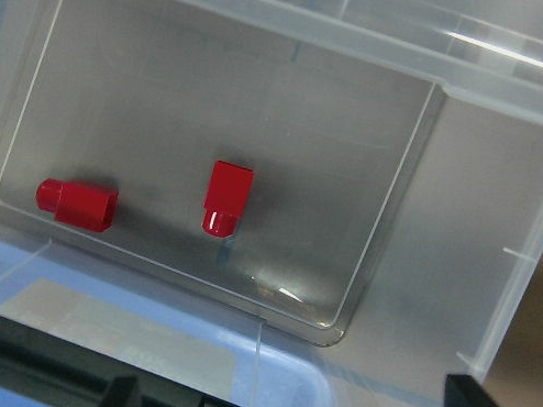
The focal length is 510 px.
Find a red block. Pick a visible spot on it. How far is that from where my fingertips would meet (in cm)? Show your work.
Where the fingertips would meet: pixel (294, 381), depth ≈ 16.0 cm
Red block: pixel (82, 205), depth ≈ 38.8 cm
Ahead = object depth − fingertip depth = 38.8 − 16.0 = 22.8 cm
Right of the fingertips ≈ -14.5 cm
Down from the fingertips ≈ -5.2 cm
Straight-line distance = √(ahead² + right² + down²) = √(22.8² + (-14.5)² + (-5.2)²) = 27.5 cm
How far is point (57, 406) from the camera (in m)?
0.264
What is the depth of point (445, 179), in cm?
38.5
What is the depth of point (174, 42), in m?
0.409
